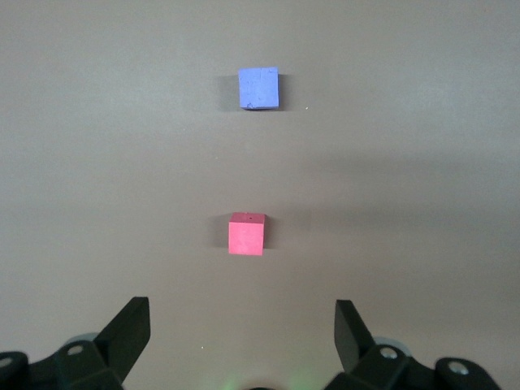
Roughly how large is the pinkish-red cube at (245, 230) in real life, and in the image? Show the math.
Real size ~ 7.5 cm
Opposite edges: (244, 254), (247, 213)
Size in pixels = sqrt((247 - 244)**2 + (254 - 213)**2) = 41 px
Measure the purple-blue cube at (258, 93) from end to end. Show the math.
Real size ~ 6.1 cm
Opposite edges: (258, 68), (259, 109)
Size in pixels = sqrt((259 - 258)**2 + (109 - 68)**2) = 41 px
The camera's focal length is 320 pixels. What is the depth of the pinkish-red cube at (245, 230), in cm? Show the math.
Distance from the camera = focal length * real size / size in pixels = 320 * 7.5 / 41 = 58.5 cm
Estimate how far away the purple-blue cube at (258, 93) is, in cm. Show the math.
Distance from the camera = focal length * real size / size in pixels = 320 * 6.1 / 41 = 47.6 cm
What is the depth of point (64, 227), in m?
0.62
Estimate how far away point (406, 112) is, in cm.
54.9
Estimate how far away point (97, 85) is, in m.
0.56
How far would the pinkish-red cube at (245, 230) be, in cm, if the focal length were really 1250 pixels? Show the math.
Distance from the camera = focal length * real size / size in pixels = 1250 * 7.5 / 41 = 228.7 cm
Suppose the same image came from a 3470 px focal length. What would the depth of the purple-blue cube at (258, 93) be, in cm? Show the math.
Distance from the camera = focal length * real size / size in pixels = 3470 * 6.1 / 41 = 516.3 cm
